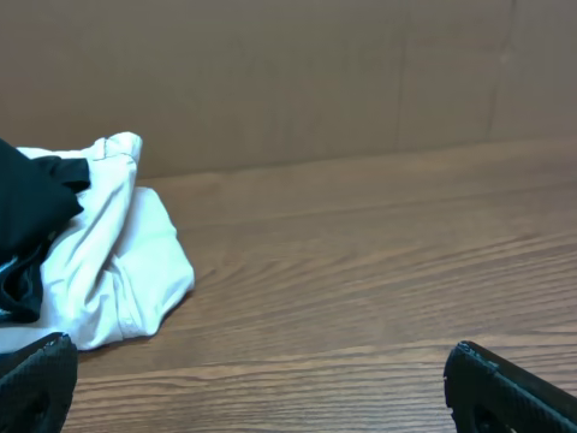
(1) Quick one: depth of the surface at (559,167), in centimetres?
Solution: 54.0
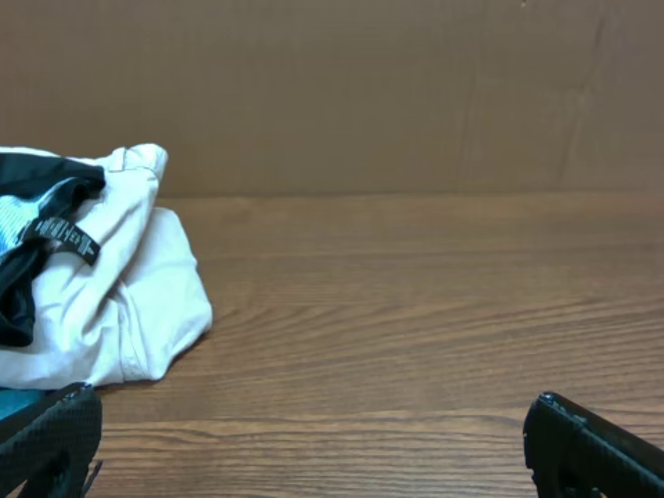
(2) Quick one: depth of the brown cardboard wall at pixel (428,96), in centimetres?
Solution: 56.6
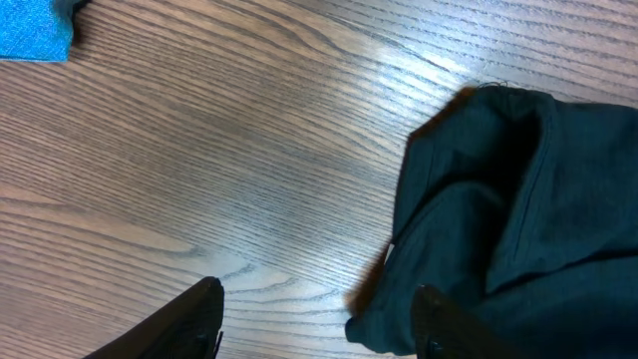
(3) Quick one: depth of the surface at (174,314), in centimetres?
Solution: 6.9
